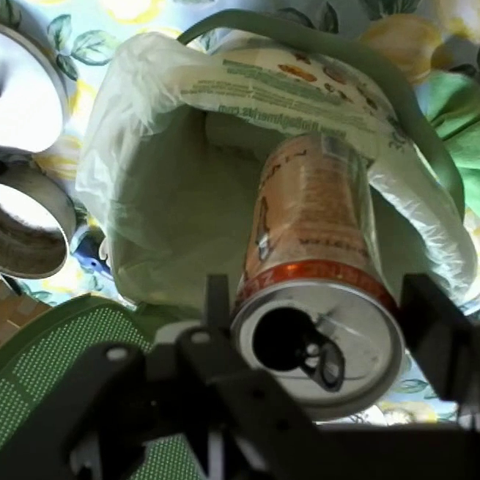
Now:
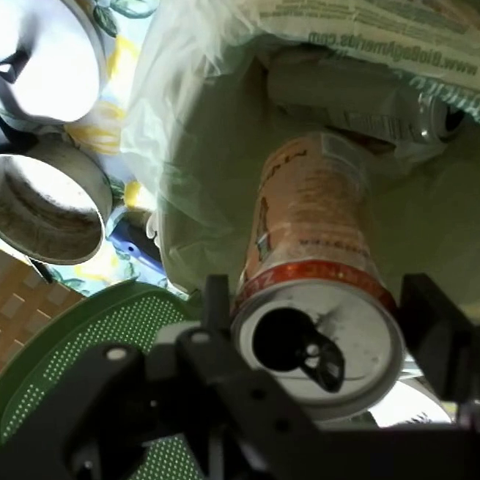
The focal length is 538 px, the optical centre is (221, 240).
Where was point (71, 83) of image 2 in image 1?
[37, 119]
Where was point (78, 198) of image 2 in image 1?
[45, 218]
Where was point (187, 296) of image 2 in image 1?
[134, 307]
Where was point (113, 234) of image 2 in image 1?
[78, 251]
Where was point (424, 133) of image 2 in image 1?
hidden
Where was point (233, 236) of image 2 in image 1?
[172, 257]
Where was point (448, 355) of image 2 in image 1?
on the gripper
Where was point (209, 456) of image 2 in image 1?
on the gripper
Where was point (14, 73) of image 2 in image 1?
out of view
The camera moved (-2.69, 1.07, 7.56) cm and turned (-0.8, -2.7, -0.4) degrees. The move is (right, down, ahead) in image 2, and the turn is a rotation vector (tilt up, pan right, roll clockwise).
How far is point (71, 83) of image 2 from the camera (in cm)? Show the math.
In image 1: (37, 119)
Lens distortion: small
With the camera's turn undone = (37, 119) rotated by (0.8, 2.7, 0.4) degrees = (65, 112)
Disparity in y = 112 − 83 = 29 px
Pixels from centre = 112 − 240 = -128 px
Depth = (focal length × move down − pixels from centre × move ahead) ÷ disparity = (538 × 1.07 − (-128) × 7.56) ÷ 29 = (575.66 − (-967.68)) ÷ 29 = 1543.34 ÷ 29 = 53.2 cm
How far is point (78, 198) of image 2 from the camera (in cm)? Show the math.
In image 1: (45, 218)
Lens distortion: small
With the camera's turn undone = (45, 218) rotated by (0.8, 2.7, 0.4) degrees = (73, 210)
Disparity in y = 210 − 198 = 12 px
Pixels from centre = 210 − 240 = -30 px
Depth = (focal length × move down − pixels from centre × move ahead) ÷ disparity = (538 × 1.07 − (-30) × 7.56) ÷ 12 = (575.66 − (-226.8)) ÷ 12 = 802.46 ÷ 12 = 66.9 cm
